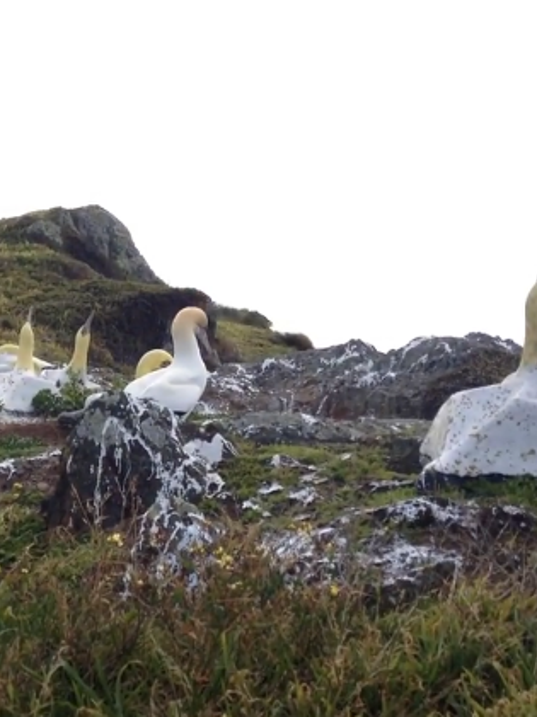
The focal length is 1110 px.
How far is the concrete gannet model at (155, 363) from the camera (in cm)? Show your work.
Edges: (135, 372), (172, 356)
Physical size ≈ 40.8 cm
Size in pixels = √((172 - 135)² + (372 - 356)²) = 40 px
Depth = focal length × physical size / size in pixels = 1110 × 40.8 / 40 = 1132.2 cm
